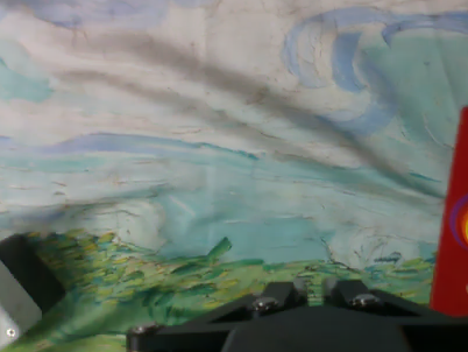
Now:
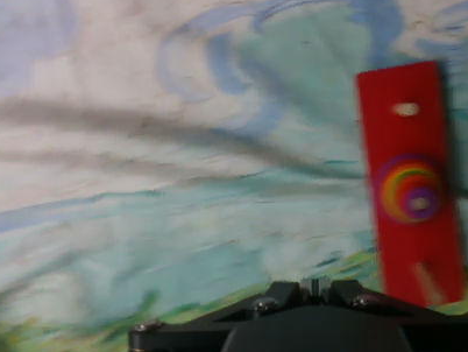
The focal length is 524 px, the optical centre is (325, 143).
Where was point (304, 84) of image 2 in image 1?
[414, 100]
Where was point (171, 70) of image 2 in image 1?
[298, 53]
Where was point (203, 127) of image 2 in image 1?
[311, 112]
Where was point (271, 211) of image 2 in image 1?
[350, 202]
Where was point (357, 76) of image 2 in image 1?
[465, 108]
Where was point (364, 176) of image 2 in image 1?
[443, 197]
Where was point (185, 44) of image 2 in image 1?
[318, 33]
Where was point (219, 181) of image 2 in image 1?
[311, 163]
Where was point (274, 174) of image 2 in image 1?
[362, 171]
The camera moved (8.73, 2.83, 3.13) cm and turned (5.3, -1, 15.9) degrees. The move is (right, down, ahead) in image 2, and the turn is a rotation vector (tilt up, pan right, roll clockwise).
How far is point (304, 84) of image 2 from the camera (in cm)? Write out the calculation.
Same point in image 1: (414, 100)
Lens distortion: small
Corrected for the turn = (414, 100) rotated by (-5.3, 1, -15.9) degrees = (414, 124)
Shift in x = 414 − 304 = 110 px
Pixels from centre = 414 − 325 = 89 px
Depth = (focal length × move right − pixels from centre × move ahead) ÷ shift = (524 × 8.73 − 89 × 3.13) ÷ 110 = (4574.52 − 278.57) ÷ 110 = 4295.95 ÷ 110 = 39.1 cm
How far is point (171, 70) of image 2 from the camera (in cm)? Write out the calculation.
Same point in image 1: (298, 53)
Lens distortion: small
Corrected for the turn = (298, 53) rotated by (-5.3, 1, -15.9) degrees = (291, 111)
Shift in x = 291 − 171 = 120 px
Pixels from centre = 291 − 325 = -34 px
Depth = (focal length × move right − pixels from centre × move ahead) ÷ shift = (524 × 8.73 − (-34) × 3.13) ÷ 120 = (4574.52 − (-106.42)) ÷ 120 = 4680.94 ÷ 120 = 39.0 cm
